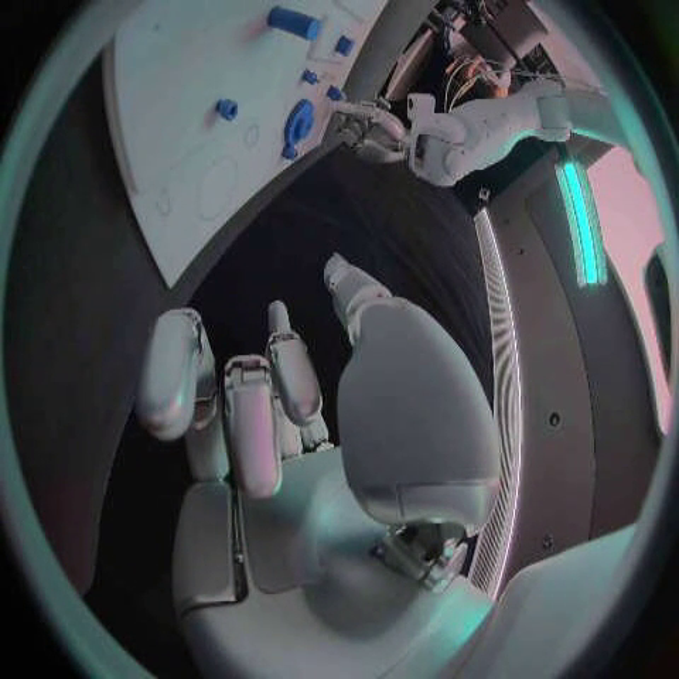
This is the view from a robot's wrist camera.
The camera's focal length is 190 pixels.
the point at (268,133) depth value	17.9 cm
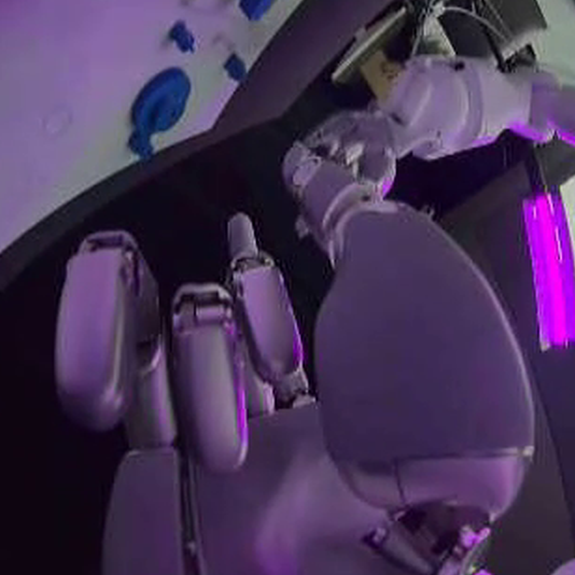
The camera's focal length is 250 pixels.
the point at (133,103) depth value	16.9 cm
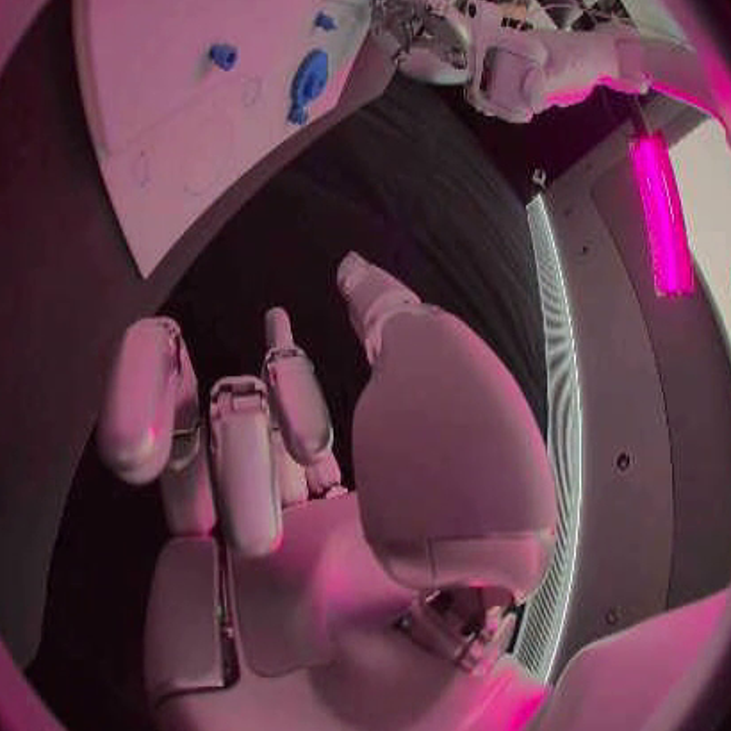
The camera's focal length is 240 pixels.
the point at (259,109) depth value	17.2 cm
